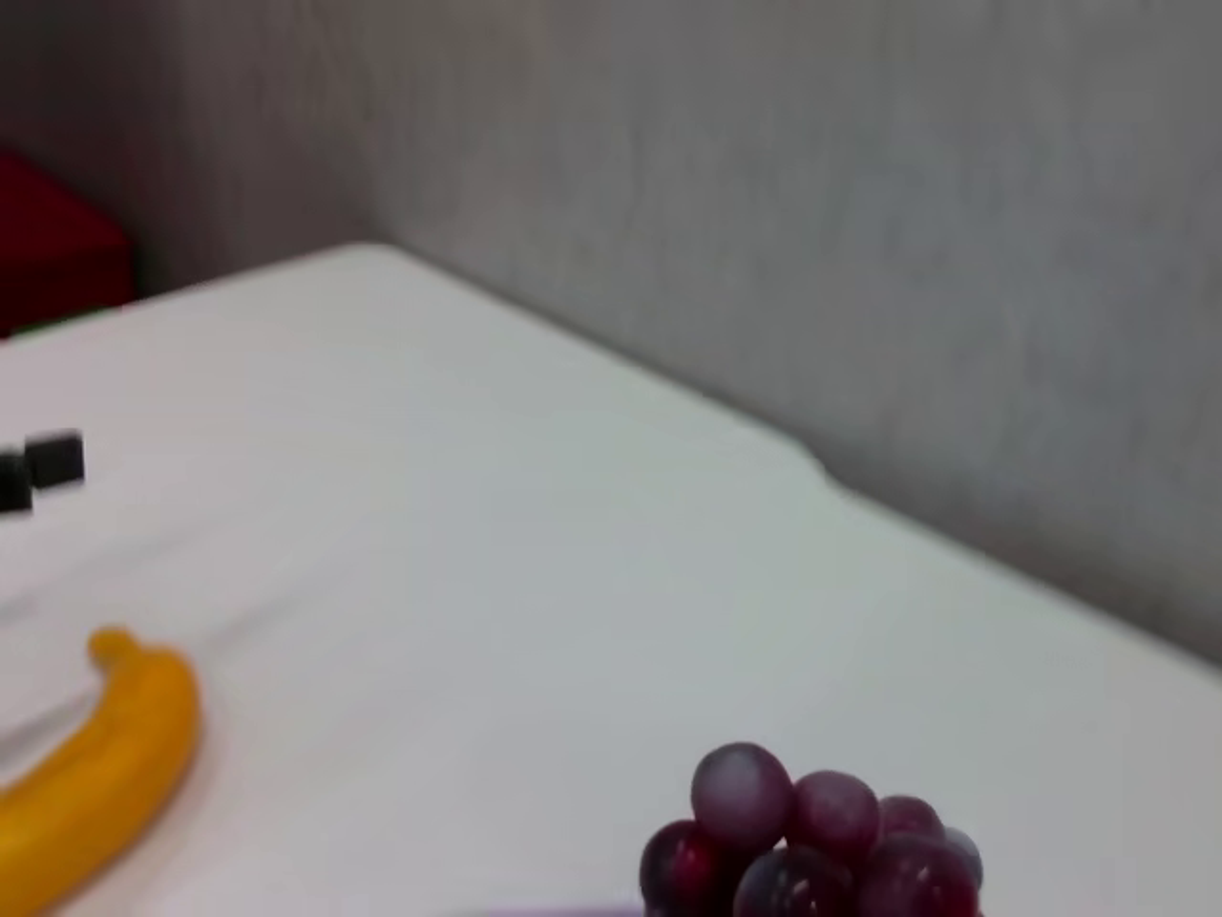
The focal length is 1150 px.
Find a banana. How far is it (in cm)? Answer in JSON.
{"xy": [86, 803], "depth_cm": 38.3}
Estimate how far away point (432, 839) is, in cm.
41.0
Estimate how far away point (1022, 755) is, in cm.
47.3
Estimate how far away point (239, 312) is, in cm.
75.2
